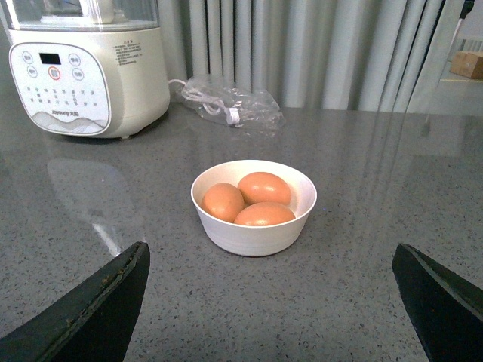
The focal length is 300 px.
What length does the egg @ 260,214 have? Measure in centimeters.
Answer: 4.9 centimeters.
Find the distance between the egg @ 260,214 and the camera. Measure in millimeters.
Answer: 256 millimeters.
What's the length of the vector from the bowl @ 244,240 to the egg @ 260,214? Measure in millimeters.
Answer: 26 millimeters.
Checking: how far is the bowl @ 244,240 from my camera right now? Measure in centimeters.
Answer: 25.1 centimeters.
